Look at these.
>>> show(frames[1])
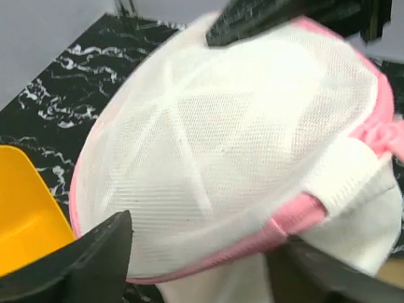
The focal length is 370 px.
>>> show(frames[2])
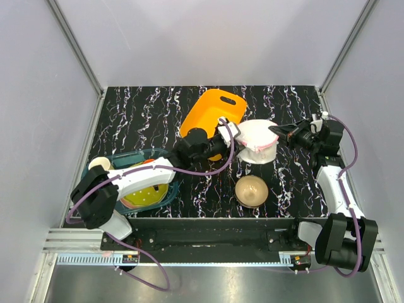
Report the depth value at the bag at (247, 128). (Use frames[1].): 14.6 centimeters.
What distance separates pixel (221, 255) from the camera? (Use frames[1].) 13.7 centimeters.
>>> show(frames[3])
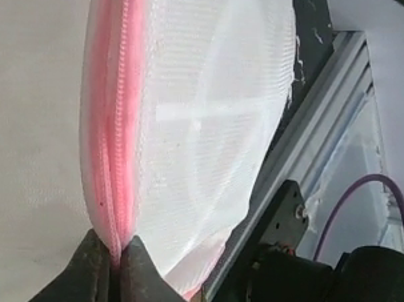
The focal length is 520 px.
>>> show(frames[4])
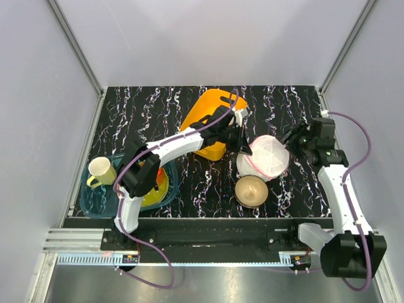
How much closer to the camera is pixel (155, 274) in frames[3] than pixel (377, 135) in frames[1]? 2.3 centimeters.
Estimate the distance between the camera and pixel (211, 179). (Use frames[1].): 14.7 centimeters.
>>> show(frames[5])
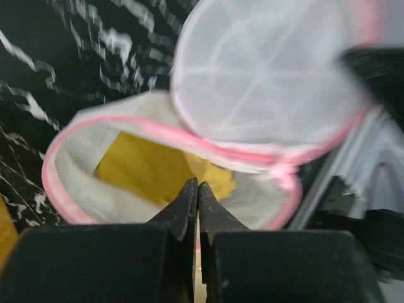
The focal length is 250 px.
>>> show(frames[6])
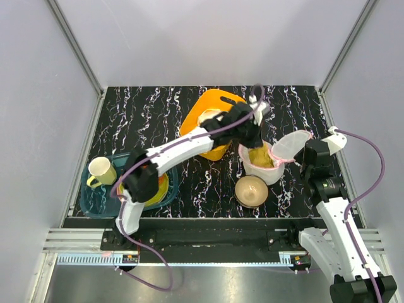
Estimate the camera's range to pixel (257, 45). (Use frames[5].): 19.8 centimeters.
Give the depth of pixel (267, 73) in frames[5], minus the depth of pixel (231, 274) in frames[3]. -24.9 centimeters.
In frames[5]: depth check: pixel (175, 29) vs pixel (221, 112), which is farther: Pixel (175, 29).
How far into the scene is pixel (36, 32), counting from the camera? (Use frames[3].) 15.3 centimeters.
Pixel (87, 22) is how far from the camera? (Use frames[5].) 29.4 centimeters.
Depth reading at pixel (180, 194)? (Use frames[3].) 16.8 centimeters.
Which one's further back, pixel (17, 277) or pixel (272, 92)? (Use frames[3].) Pixel (272, 92).
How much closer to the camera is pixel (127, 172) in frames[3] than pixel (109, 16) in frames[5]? 18.1 centimeters.
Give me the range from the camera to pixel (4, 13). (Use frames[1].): 57.4 centimeters.
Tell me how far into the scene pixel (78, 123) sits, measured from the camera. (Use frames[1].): 55.3 centimeters.
